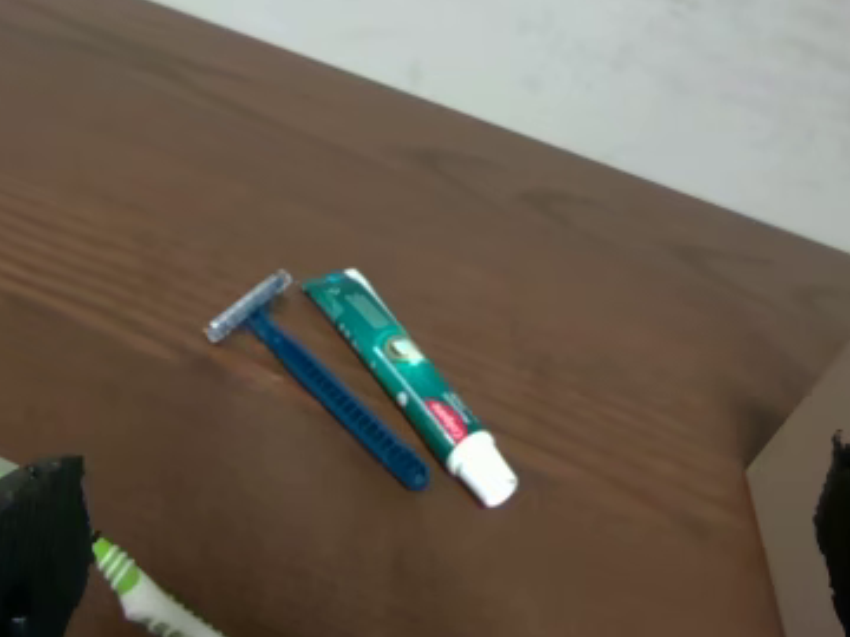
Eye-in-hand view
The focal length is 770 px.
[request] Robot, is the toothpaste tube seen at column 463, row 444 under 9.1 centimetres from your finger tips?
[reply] no
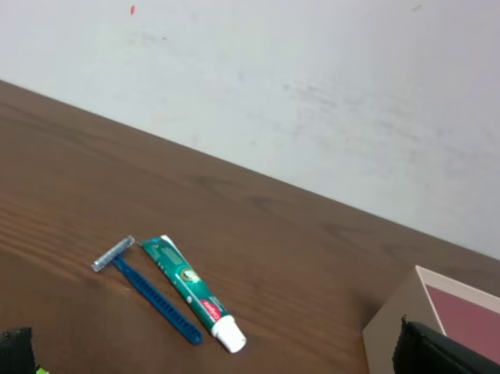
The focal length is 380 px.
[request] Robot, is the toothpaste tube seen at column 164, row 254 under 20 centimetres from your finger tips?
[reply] no
